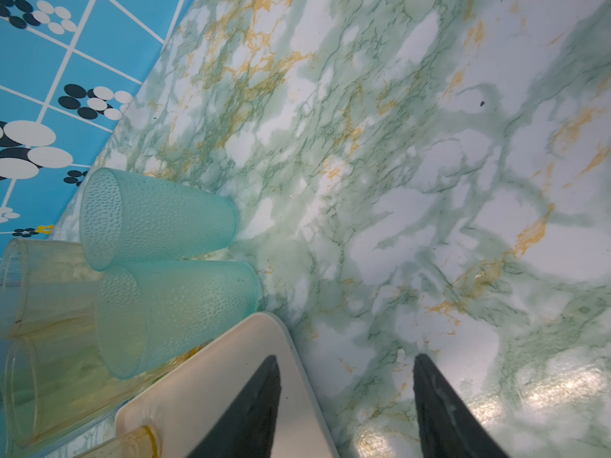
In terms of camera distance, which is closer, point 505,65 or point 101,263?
point 505,65

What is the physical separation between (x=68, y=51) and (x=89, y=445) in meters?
0.606

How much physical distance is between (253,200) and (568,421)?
1.008 ft

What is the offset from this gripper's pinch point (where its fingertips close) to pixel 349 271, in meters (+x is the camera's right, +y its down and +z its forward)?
(0.027, -0.012, 0.133)

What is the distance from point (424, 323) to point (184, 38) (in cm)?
45.2

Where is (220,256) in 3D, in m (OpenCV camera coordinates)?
(-0.099, 0.031, 0.332)

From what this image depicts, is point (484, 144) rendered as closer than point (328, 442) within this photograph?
Yes

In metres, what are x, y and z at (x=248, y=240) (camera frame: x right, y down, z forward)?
(-0.061, 0.012, 0.304)

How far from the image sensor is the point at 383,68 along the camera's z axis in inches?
8.26

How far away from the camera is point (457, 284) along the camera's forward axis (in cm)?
17.6

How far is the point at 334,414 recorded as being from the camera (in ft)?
0.777

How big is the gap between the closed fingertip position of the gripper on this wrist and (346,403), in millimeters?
168

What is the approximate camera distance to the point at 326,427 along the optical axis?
23.7 cm

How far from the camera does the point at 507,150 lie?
0.157 meters

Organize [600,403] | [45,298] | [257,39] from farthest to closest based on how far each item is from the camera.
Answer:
[257,39], [45,298], [600,403]

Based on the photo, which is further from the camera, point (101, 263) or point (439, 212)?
point (101, 263)

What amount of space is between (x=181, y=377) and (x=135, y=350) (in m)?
0.199

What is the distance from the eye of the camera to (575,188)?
5.34 inches

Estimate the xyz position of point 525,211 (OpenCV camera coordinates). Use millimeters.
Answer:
(147, -11, 151)

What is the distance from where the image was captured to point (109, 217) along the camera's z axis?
0.226m

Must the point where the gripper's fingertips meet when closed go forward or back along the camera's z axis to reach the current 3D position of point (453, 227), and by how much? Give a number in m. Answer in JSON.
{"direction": "forward", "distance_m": 0.083}

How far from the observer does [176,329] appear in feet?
0.695

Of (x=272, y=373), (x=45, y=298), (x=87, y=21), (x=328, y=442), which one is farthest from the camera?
(x=87, y=21)

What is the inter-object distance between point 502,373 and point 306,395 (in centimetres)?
16.4

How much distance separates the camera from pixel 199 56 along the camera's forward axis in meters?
0.361

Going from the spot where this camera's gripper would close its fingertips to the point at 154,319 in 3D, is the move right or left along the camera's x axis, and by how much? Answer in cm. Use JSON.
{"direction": "left", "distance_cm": 11.6}

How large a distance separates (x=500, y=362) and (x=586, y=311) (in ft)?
0.198
